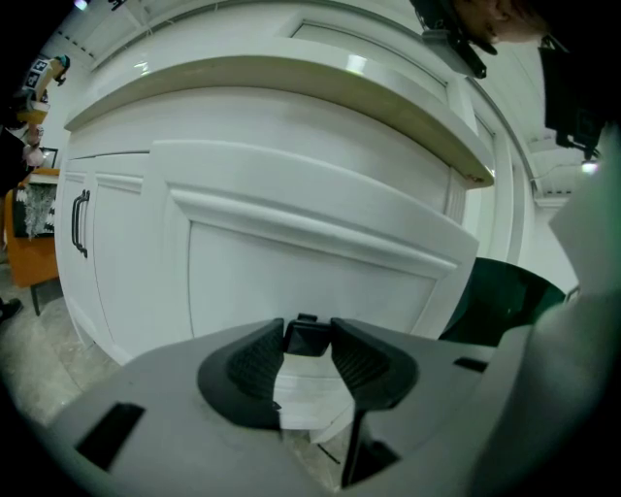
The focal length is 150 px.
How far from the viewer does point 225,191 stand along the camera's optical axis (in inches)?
3.05

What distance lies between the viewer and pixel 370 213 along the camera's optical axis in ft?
0.30

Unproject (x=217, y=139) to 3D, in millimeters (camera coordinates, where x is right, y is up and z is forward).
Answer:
(-93, 110, 113)

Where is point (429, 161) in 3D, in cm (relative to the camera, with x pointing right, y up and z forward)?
(15.1, 11.0, 13.9)

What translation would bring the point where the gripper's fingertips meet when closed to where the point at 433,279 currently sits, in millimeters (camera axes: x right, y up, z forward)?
(106, 25, 1)

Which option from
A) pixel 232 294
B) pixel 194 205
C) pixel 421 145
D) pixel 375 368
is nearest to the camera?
pixel 375 368

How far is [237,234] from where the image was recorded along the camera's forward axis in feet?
0.30

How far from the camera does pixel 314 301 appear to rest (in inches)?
4.10

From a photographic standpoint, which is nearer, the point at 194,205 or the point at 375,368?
the point at 375,368

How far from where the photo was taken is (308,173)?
8.3cm

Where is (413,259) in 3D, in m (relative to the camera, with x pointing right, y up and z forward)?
(0.082, -0.009, 0.101)

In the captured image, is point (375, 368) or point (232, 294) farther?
point (232, 294)

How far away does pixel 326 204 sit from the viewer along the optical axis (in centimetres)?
8.7

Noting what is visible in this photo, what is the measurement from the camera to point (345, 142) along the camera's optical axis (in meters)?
0.13

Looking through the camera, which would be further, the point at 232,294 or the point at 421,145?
the point at 421,145

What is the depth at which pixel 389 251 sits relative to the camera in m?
0.10

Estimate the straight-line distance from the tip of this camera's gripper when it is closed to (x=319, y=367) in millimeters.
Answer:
58

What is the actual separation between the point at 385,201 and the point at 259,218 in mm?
84

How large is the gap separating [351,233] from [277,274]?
57mm

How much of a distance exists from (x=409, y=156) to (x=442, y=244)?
0.11m

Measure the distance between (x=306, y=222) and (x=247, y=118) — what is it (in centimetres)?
13.3

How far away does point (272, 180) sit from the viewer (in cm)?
8.1

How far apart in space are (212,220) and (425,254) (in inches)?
6.31

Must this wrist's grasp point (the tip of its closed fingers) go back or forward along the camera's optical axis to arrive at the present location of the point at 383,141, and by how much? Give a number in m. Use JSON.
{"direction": "forward", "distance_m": 0.020}

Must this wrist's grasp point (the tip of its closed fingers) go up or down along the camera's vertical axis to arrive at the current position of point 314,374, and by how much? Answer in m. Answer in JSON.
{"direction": "down", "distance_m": 0.067}

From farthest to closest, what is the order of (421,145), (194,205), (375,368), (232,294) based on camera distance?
(421,145)
(232,294)
(194,205)
(375,368)

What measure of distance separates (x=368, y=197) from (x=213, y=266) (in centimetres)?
11.7
